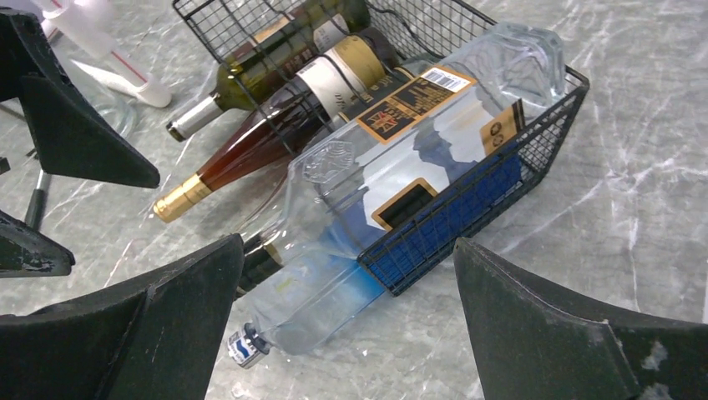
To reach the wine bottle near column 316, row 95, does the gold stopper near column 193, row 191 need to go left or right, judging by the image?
Right
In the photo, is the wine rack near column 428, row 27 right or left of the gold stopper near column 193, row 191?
Right
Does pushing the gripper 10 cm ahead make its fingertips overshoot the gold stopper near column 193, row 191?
No
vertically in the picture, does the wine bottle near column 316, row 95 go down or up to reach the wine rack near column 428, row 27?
Up
